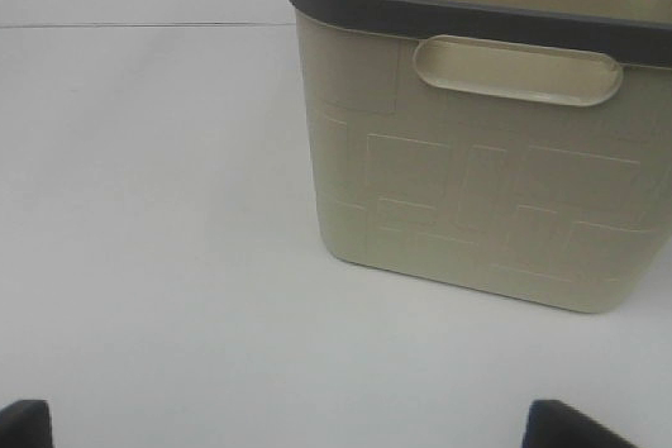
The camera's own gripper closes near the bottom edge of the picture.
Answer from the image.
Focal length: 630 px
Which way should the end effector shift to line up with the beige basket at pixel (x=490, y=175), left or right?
right
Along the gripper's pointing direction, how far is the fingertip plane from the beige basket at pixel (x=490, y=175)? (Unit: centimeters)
24.6 centimeters
